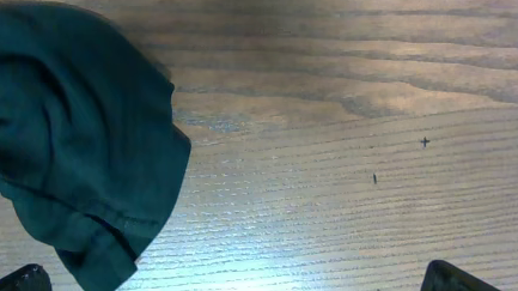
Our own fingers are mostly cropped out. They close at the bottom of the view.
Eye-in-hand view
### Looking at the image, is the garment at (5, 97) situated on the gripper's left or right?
left

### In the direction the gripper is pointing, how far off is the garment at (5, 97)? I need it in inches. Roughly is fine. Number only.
4

